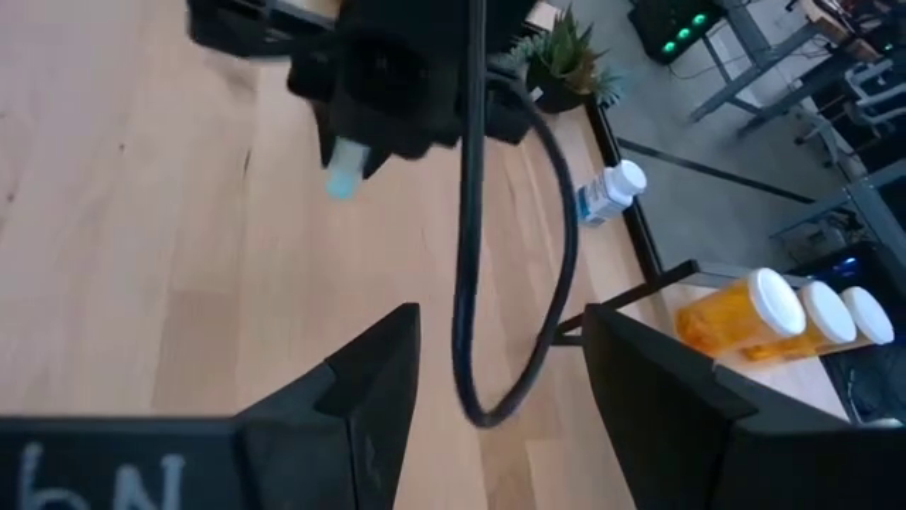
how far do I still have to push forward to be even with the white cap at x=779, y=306 approximately 0.166 m
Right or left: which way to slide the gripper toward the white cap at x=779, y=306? right
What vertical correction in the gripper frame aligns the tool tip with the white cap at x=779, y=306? 0.079 m down
